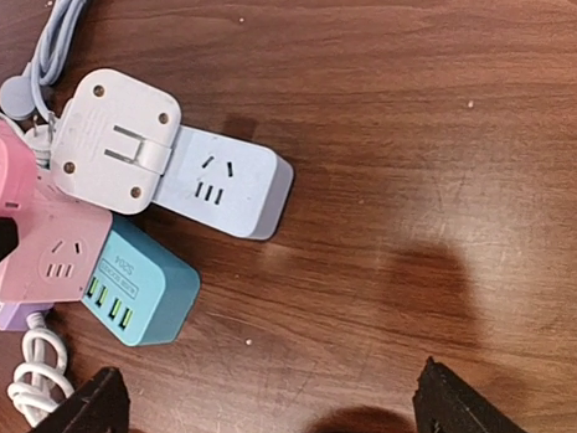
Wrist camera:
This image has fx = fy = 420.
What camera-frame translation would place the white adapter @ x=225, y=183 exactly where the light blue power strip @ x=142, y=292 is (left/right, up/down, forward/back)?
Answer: Left: 1.7 inches, down: 2.2 inches, forward: 0.1 inches
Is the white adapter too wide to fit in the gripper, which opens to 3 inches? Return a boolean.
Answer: False
